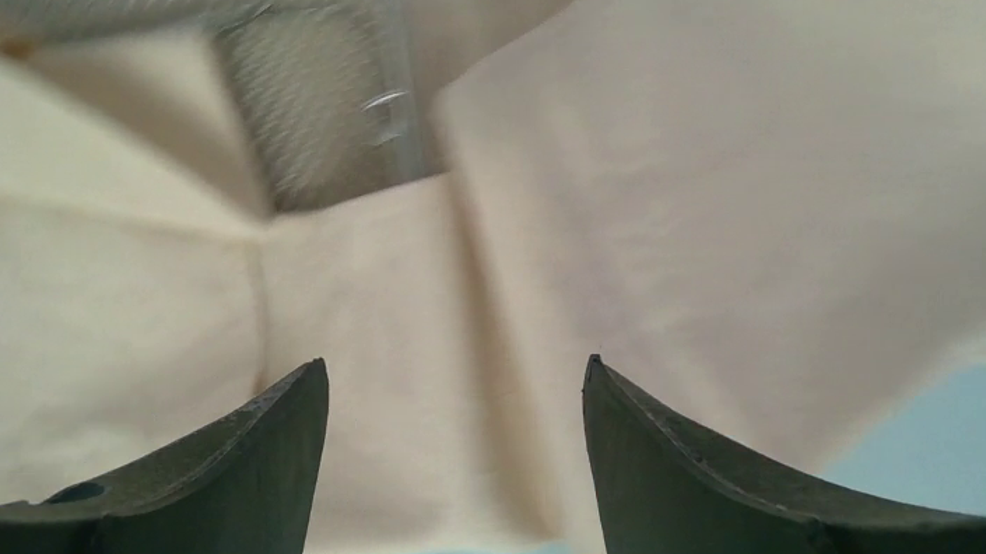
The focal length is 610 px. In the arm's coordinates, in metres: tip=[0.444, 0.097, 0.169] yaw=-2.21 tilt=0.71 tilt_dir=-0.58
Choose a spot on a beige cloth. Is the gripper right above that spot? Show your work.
Beige cloth: at (737, 207)
Going straight down, the gripper lands at: (469, 300)
Offset right in the image ≈ 0.128 m
Offset up in the image ≈ 0.037 m
Image right, in the arm's axes = (cos(yaw), sin(yaw)) = (cos(-2.21), sin(-2.21)) = (-0.597, -0.803)
Image up, in the arm's axes = (-sin(yaw), cos(yaw)) = (0.803, -0.597)
Move = offset right · image right + offset up · image up = 0.128 · (-0.597, -0.803) + 0.037 · (0.803, -0.597) = (-0.047, -0.125) m
New position = tip + move = (0.444, 0.097) + (-0.047, -0.125) = (0.397, -0.028) m
Length of the move = √((-0.047)² + (-0.125)²) = 0.134 m
Lined up (within 0.02 m)? 0.134 ≥ 0.02, so no
